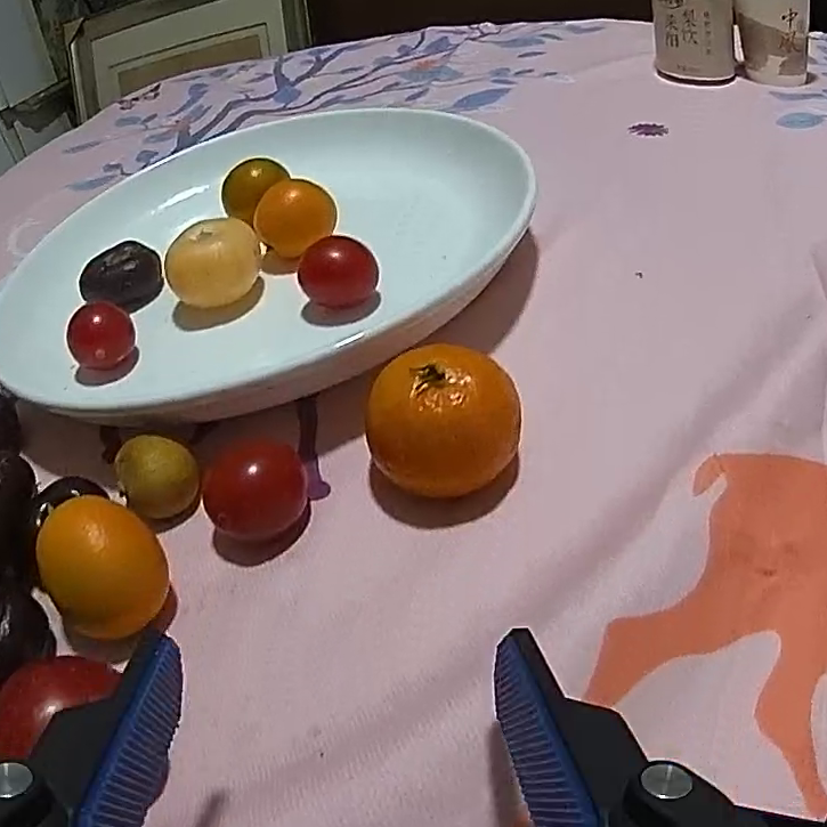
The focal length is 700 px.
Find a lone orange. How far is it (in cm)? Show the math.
Pixel: (442, 420)
Edge pixels: (364, 422), (521, 422)
Apparent size = 521 - 364 = 157 px
Physical size ≈ 4.3 cm
Depth = focal length × physical size / apparent size = 700 × 4.3 / 157 = 19.2 cm
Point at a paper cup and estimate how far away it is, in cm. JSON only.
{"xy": [770, 31], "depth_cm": 38.0}
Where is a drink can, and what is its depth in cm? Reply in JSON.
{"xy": [692, 25], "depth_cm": 39.6}
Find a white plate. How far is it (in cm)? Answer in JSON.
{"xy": [473, 169], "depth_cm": 31.5}
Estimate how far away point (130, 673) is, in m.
0.104
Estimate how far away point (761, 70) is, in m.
0.411
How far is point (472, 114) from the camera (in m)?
0.437
